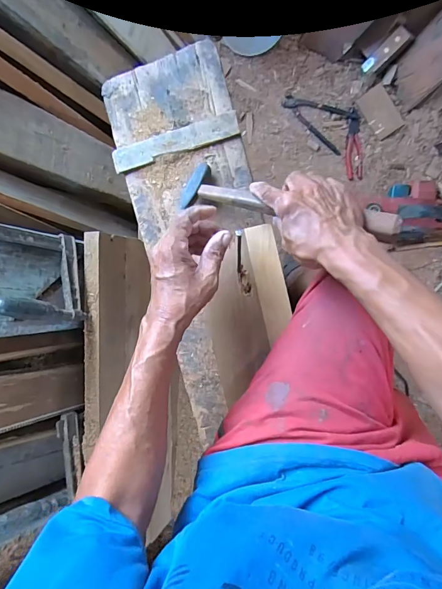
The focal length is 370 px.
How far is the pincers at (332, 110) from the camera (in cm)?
106.8
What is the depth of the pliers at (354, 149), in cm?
108.2
